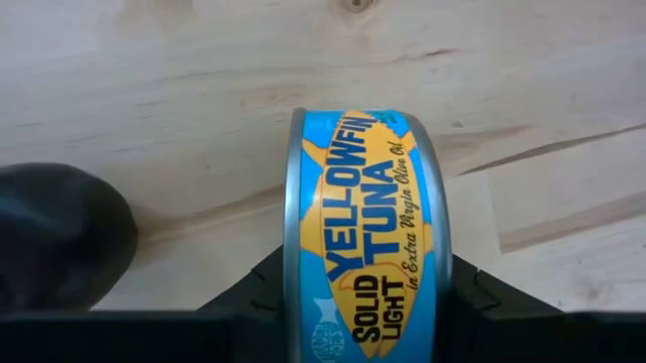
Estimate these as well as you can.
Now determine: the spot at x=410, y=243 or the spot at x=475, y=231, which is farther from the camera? the spot at x=475, y=231
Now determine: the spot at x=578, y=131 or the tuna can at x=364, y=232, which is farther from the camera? the spot at x=578, y=131
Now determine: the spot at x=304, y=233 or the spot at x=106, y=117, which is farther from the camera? the spot at x=106, y=117
